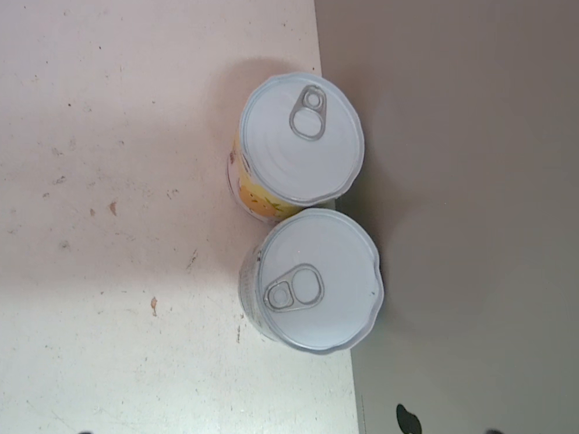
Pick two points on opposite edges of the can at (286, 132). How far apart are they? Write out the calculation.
Actual size ≈ 7.3 cm
Opposite edges: (266, 80), (315, 205)
Apparent size = √((315 - 266)² + (205 - 80)²) = 134 px
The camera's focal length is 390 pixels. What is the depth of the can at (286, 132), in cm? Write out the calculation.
Depth = focal length · actual size / apparent size = 390 · 7.3 / 134 = 21.2 cm
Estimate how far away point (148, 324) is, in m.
0.245
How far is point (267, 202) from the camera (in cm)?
23.2
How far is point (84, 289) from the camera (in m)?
0.239
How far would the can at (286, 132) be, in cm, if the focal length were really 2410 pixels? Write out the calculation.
Depth = focal length · actual size / apparent size = 2410 · 7.3 / 134 = 131.3 cm
